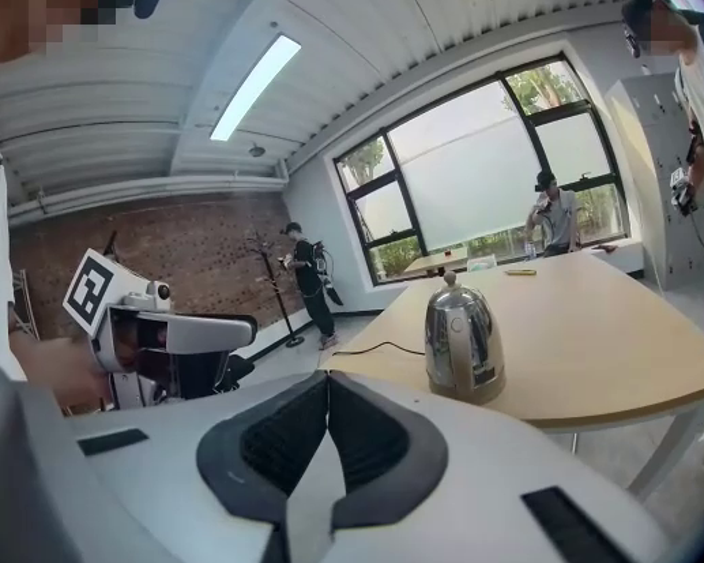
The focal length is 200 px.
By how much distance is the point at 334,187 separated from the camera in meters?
2.910

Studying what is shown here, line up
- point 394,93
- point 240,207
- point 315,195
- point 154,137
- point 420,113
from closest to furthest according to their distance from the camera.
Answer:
1. point 154,137
2. point 394,93
3. point 420,113
4. point 240,207
5. point 315,195

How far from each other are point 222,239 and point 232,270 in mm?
471

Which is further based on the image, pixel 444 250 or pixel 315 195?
pixel 315 195

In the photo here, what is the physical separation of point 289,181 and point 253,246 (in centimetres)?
136.5

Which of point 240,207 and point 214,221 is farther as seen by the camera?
point 240,207

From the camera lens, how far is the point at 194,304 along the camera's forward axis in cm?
211.2

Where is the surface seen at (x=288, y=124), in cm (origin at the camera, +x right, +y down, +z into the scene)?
(-78.1, -202.0, 214.1)

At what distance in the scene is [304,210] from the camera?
3326 millimetres

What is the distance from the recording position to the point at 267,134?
2174 millimetres

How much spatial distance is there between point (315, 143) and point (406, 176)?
1.428 meters

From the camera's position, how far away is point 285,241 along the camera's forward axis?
3.356 metres

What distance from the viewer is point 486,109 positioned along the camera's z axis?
1778 mm

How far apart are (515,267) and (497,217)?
5.525ft

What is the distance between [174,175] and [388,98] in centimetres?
284.6

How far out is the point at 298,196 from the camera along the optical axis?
329.6 centimetres

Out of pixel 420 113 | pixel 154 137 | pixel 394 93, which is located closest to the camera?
pixel 154 137

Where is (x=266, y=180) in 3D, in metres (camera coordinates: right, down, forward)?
(-1.275, -1.529, 2.718)

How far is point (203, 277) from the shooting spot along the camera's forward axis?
224.0 centimetres

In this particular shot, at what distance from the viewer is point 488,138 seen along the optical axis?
75.19 inches

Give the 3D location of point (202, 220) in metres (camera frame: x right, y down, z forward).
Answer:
(-2.026, -0.827, 2.283)

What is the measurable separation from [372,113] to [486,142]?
1.457m
